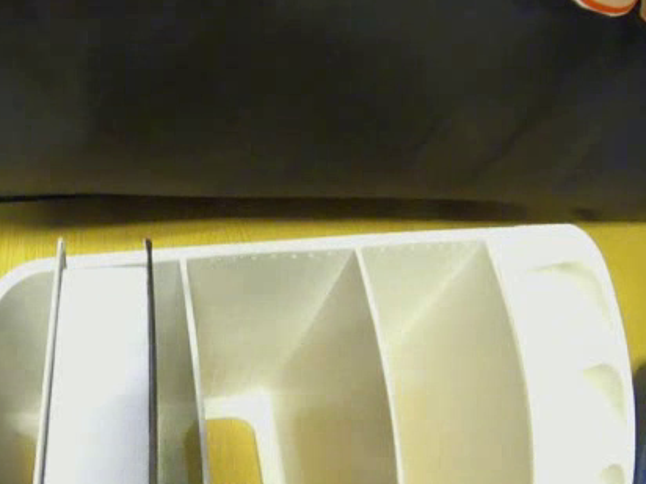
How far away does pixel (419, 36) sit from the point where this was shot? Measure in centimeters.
25
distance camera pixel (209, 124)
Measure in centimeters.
28
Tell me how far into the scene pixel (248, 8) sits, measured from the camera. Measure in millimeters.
210
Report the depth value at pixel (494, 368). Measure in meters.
0.26
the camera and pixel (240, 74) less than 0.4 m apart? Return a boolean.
True
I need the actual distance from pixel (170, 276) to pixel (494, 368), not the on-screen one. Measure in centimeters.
19
